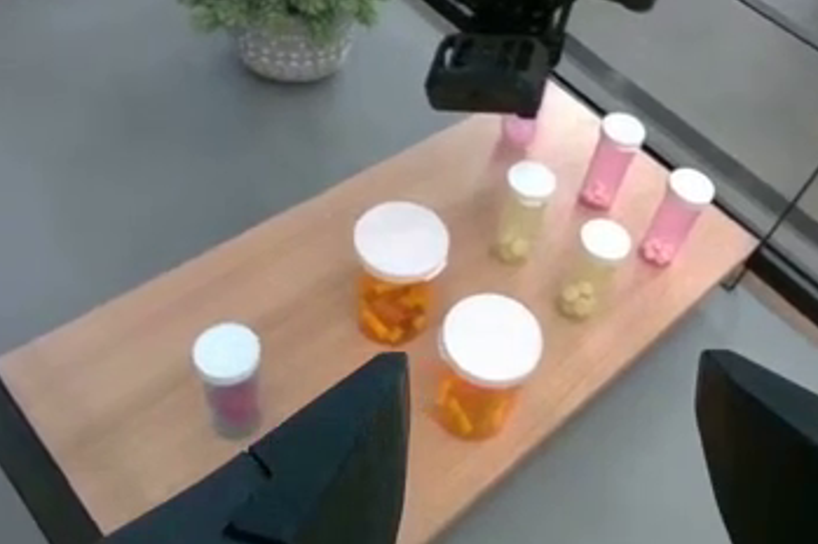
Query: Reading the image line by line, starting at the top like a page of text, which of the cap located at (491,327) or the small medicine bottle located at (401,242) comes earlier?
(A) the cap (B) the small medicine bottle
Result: (B) the small medicine bottle
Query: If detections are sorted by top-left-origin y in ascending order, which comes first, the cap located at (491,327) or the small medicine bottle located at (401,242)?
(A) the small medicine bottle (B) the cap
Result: (A) the small medicine bottle
